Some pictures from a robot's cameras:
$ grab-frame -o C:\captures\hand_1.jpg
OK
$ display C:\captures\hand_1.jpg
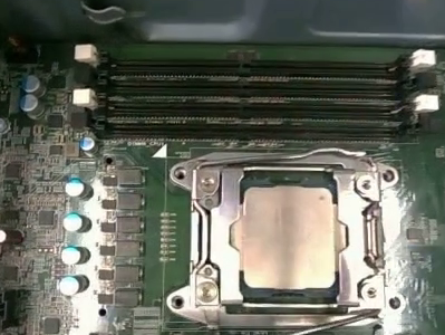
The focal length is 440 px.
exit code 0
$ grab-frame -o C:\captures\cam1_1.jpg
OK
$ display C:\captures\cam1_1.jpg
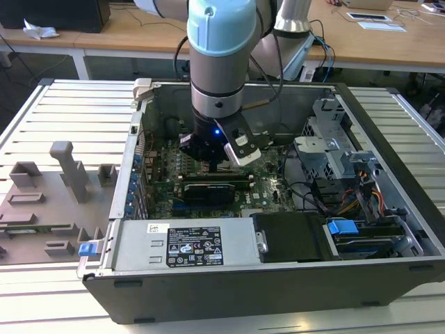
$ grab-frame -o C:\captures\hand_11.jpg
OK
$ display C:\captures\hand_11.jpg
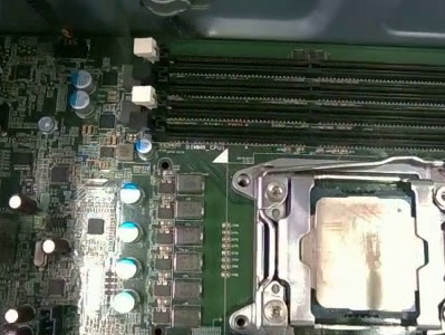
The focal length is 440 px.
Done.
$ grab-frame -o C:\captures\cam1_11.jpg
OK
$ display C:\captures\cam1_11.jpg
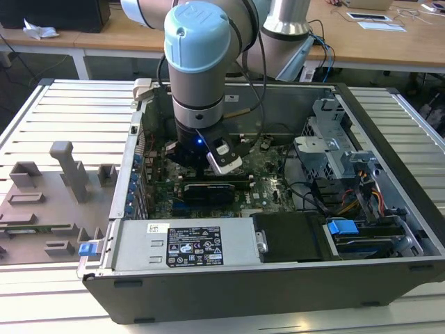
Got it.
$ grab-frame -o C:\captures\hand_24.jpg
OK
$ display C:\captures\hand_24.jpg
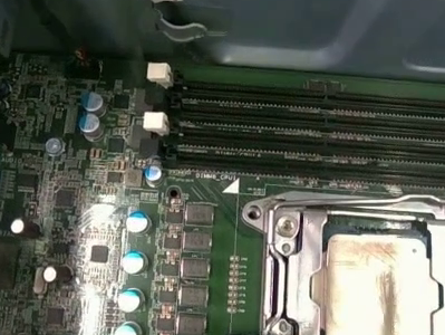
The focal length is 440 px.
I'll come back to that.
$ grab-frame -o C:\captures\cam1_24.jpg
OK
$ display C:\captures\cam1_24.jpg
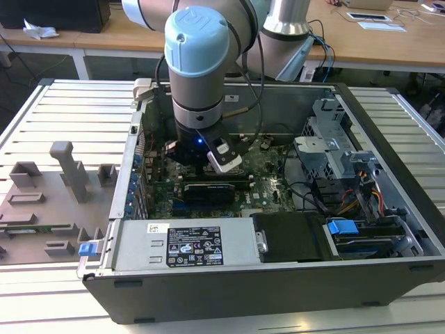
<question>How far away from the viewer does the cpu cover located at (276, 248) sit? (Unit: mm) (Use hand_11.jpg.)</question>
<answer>172 millimetres</answer>
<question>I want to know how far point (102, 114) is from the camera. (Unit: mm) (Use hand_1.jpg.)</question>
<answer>193 millimetres</answer>
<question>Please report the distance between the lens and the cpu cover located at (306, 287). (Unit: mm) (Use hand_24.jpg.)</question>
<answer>164 millimetres</answer>
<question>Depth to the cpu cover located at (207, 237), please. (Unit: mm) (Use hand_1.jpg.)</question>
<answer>189 millimetres</answer>
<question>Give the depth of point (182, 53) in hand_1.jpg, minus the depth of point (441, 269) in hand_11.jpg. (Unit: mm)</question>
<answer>38 millimetres</answer>
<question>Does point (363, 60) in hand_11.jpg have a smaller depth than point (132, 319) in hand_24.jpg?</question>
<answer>No</answer>
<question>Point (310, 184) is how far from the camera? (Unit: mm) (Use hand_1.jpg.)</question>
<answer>195 millimetres</answer>
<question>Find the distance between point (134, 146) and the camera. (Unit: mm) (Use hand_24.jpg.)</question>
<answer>176 millimetres</answer>
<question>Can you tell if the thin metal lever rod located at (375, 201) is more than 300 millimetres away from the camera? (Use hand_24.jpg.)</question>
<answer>No</answer>
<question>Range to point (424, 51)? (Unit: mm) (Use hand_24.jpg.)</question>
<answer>174 millimetres</answer>
